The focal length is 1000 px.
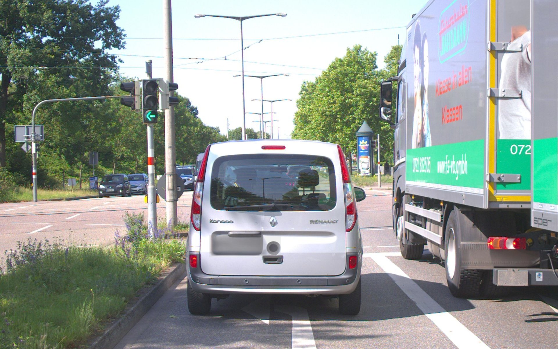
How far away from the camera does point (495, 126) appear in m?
9.17

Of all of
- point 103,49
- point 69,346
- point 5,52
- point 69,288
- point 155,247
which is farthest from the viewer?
point 103,49

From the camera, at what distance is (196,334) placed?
9032 mm

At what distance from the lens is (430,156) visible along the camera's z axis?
13.8 meters

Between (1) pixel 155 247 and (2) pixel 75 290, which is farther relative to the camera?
(1) pixel 155 247

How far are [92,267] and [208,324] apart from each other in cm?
283

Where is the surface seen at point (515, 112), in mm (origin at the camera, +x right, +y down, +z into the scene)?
(2204, -541, 9215)

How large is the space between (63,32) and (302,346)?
6261 cm

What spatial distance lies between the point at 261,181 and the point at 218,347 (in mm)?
3065

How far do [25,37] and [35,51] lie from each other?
160 inches

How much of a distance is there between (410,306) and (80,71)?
66.3 metres

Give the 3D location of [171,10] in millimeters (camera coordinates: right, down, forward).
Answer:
(-2253, -3421, 21311)

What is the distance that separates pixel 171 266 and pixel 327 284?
14.0 feet

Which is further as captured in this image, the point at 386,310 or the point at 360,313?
the point at 386,310

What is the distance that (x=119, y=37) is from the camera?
72.1 metres

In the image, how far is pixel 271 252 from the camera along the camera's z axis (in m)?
9.43

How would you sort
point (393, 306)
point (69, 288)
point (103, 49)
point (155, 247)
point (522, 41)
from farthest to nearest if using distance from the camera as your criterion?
point (103, 49), point (155, 247), point (393, 306), point (69, 288), point (522, 41)

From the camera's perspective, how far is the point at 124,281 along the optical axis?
1107cm

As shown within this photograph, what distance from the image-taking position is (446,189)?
12.3m

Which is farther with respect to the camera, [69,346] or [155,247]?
[155,247]

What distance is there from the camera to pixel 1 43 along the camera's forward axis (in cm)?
6570

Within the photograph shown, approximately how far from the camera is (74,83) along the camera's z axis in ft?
222

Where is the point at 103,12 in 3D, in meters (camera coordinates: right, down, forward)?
(-12.69, -11.55, 72.95)
